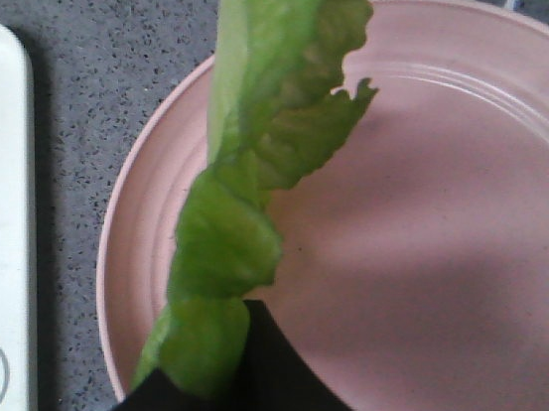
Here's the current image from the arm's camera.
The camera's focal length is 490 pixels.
The gripper must shift which way to line up with the pink plate, left or right?
Answer:
Right.
How much does the wrist need to advance for the fingertips to be even with the pink plate? A rough figure will do.
Answer:
About 52 mm.
